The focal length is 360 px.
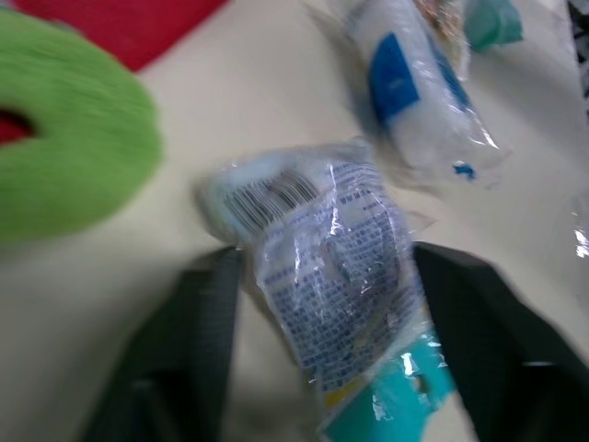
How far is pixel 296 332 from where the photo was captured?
99 millimetres

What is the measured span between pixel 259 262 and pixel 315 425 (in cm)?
4.7

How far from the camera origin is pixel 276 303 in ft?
0.328

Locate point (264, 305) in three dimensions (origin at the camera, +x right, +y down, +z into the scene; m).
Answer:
(-0.010, 0.024, 0.108)

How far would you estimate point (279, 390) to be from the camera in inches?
3.95

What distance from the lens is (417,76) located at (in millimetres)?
153

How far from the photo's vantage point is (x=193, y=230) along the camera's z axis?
0.113 metres

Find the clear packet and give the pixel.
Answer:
[337, 284]

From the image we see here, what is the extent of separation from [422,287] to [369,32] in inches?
5.05

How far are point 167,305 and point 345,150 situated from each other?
0.086 m

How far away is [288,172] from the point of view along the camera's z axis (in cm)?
11.7

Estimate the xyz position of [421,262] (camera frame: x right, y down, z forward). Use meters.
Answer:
(0.036, 0.011, 0.106)

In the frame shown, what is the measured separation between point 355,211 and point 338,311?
3.3 centimetres

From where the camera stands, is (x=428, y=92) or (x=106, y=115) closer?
(x=106, y=115)

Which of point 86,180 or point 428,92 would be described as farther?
point 428,92

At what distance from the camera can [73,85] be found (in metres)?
0.084

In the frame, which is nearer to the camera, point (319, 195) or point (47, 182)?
point (47, 182)

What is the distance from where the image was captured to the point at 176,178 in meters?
0.119
